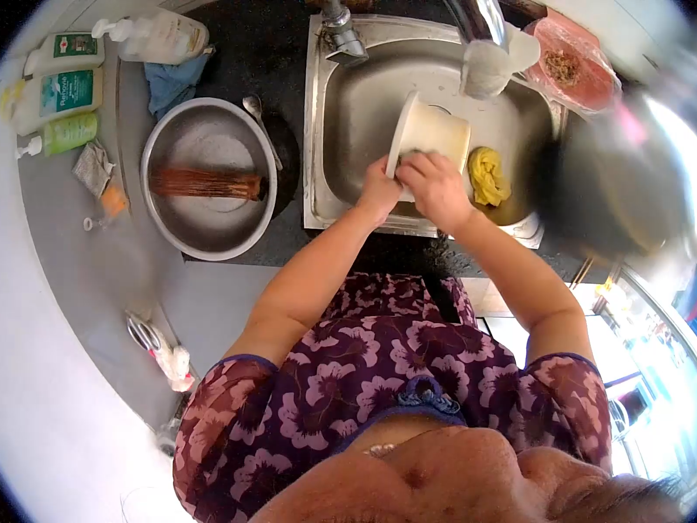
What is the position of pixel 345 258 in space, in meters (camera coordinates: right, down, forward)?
(-0.005, -0.004, 0.394)

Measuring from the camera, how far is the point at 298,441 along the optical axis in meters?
0.17

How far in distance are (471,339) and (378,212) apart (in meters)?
0.23

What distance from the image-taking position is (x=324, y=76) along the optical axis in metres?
0.38

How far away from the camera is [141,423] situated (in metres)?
0.45

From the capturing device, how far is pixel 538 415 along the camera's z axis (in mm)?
142

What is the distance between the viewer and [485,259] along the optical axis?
329 mm

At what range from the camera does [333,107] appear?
1.714 feet

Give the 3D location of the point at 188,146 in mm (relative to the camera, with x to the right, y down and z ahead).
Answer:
(-340, -244, 455)

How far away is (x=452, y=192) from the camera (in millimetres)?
342

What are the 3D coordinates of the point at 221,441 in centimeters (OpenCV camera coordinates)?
(-9.7, 13.4, 15.3)

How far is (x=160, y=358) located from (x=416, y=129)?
0.77 metres

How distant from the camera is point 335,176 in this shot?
0.58 metres

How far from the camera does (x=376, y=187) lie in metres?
0.38
